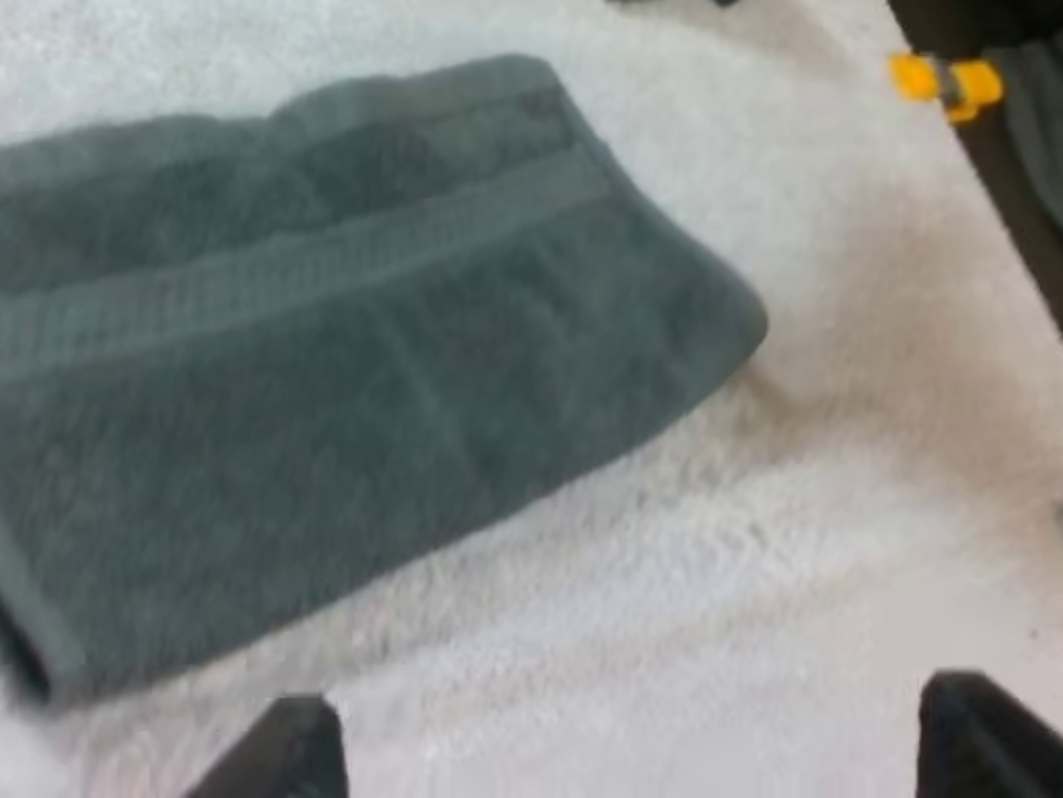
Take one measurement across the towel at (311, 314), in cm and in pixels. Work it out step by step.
Actual size ≈ 13.5 cm
Opposite edges: (228, 121), (416, 556)
Size in the image = √((416 - 228)² + (556 - 121)²) = 474 px
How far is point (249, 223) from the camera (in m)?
0.354
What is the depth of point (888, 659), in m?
0.440
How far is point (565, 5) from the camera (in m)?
0.487
